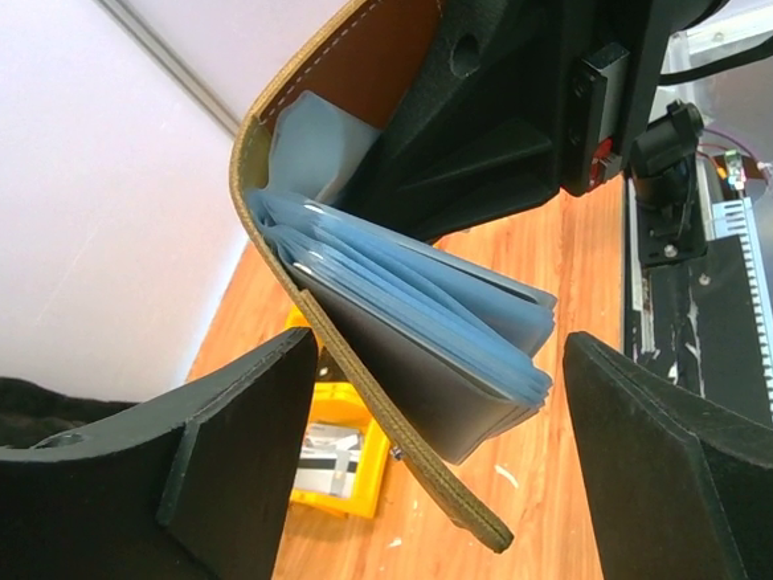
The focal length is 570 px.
whats the distance gripper tips -> the brown leather cover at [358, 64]
roughly 7.0 centimetres
